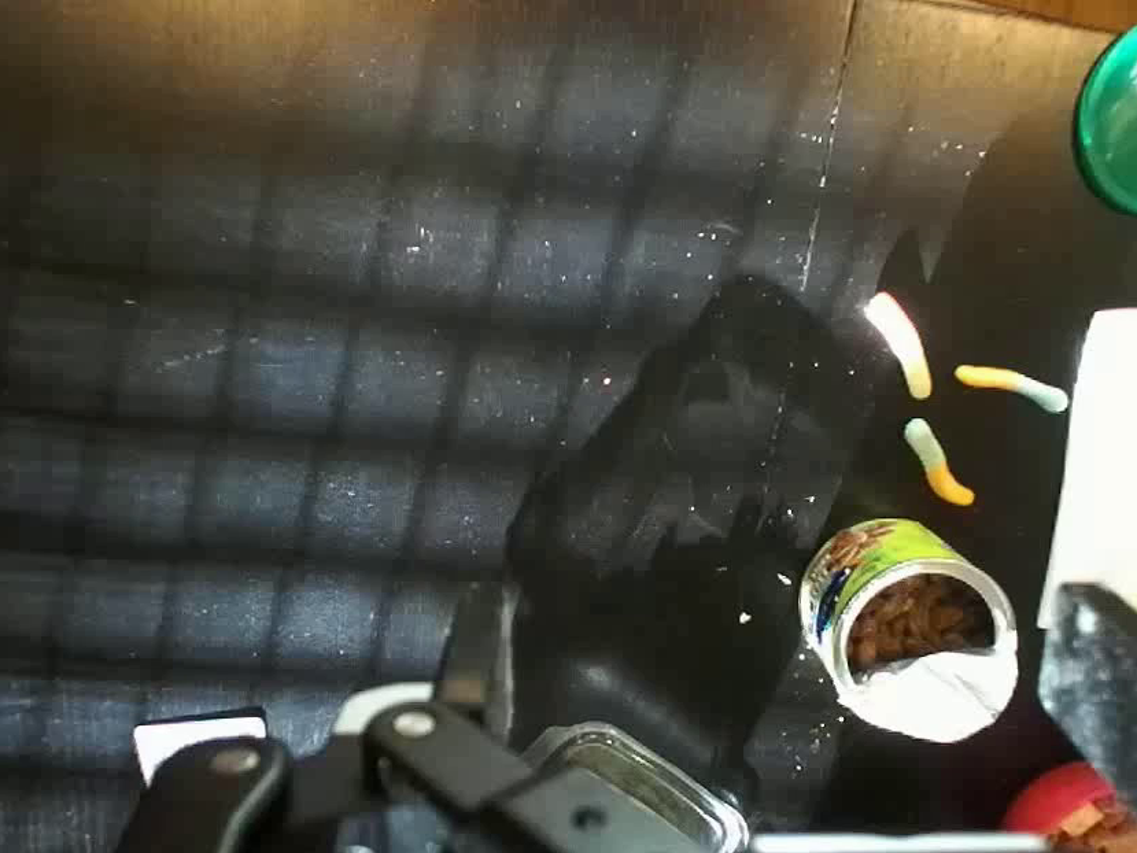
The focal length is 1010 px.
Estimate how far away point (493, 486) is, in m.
0.49
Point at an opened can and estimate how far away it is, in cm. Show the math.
Location: (890, 550)
Endpoints: (811, 561), (1003, 709)
Size in the image = sqrt((1003 - 811)**2 + (709 - 561)**2) = 242 px
Actual size ~ 10.8 cm
Depth = focal length * actual size / size in the image = 1010 * 10.8 / 242 = 45.1 cm
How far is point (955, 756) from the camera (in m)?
0.54
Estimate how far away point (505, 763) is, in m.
0.10
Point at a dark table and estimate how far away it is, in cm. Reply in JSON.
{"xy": [329, 342], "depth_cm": 46.5}
